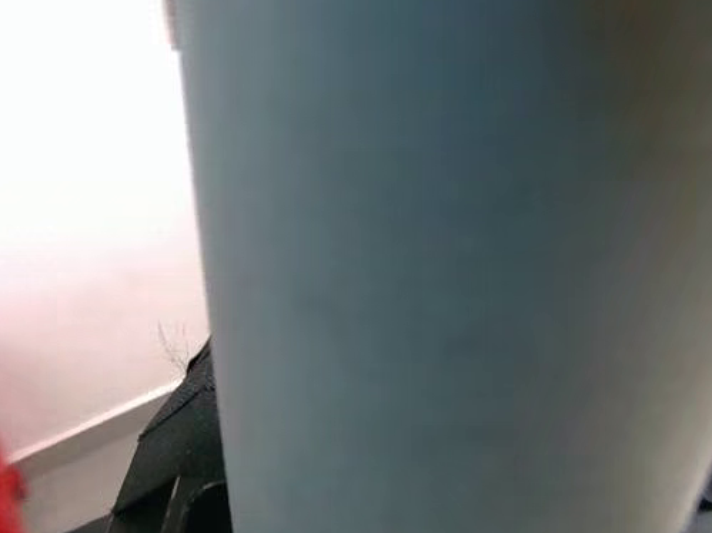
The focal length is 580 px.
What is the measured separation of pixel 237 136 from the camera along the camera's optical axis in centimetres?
4.4

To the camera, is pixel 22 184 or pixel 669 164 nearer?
pixel 669 164

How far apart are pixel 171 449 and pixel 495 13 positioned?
0.058m

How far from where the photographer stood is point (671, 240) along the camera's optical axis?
0.143 ft

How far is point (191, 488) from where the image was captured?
0.063 metres

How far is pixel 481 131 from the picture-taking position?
0.039 meters

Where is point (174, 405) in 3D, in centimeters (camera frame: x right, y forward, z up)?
(-2.4, 7.4, -1.8)

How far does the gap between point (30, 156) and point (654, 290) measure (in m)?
0.921

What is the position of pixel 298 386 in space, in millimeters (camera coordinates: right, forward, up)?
(-5, 51, -11)

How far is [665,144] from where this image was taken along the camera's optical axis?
4.0cm

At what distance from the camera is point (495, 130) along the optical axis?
3.9cm

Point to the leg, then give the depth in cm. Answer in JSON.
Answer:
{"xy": [474, 250], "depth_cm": 4.2}

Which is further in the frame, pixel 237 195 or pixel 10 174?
pixel 10 174

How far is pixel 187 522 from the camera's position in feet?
0.203

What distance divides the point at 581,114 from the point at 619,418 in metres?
0.028

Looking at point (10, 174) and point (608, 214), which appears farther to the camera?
point (10, 174)

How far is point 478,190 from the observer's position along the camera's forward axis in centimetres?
4.0
